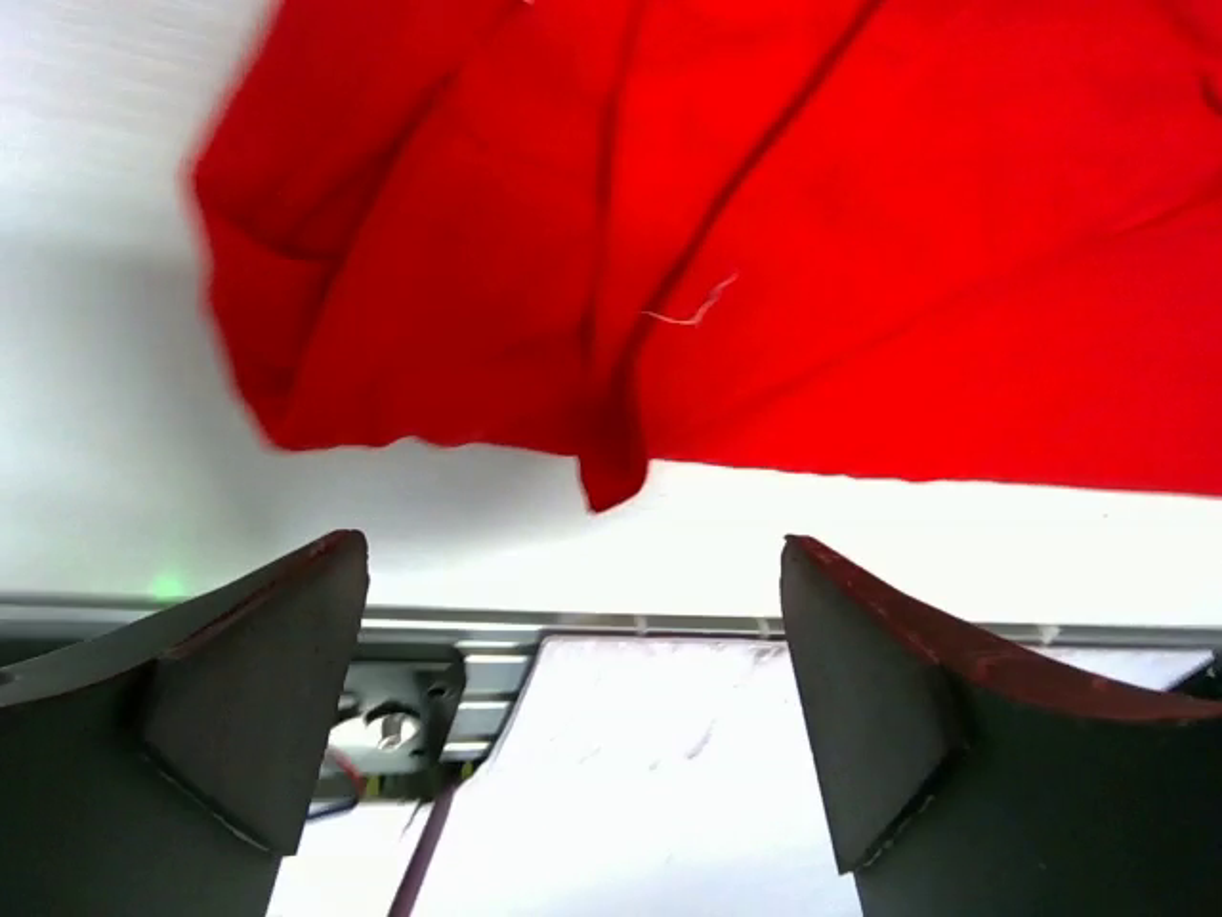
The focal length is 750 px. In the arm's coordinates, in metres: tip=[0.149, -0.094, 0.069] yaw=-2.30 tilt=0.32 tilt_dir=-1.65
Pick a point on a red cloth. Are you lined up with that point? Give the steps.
Red cloth: pixel (930, 218)
Spot straight below the gripper: (521, 396)
Gap right in the image ≈ 0.107 m
Gap up in the image ≈ 0.035 m
Image right, in the arm's axes = (cos(yaw), sin(yaw)) = (cos(-2.30), sin(-2.30)) = (-0.666, -0.746)
Image up, in the arm's axes = (-sin(yaw), cos(yaw)) = (0.746, -0.666)
Move = gap right * image right + gap up * image up = 0.107 * (-0.666, -0.746) + 0.035 * (0.746, -0.666) = (-0.045, -0.103) m
Target = tip + move = (0.149, -0.094) + (-0.045, -0.103) = (0.104, -0.197) m
Distance to move = sqrt((-0.045)^2 + (-0.103)^2) = 0.112 m
Lined up (within 0.02 m)? 0.112 >= 0.02, so no
